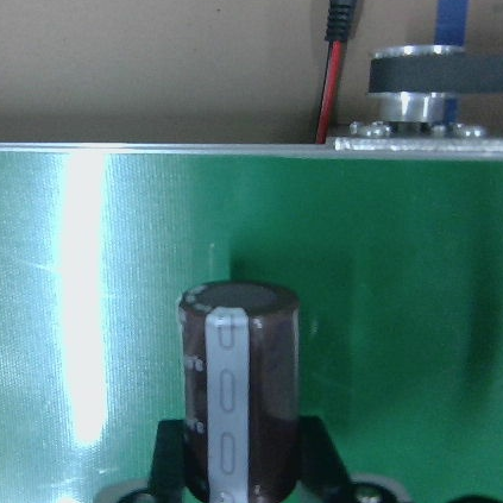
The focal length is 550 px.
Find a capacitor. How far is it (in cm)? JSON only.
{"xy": [238, 325], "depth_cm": 13.0}
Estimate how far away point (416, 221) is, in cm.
14.8
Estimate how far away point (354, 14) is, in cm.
19.7
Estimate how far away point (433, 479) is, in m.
0.166
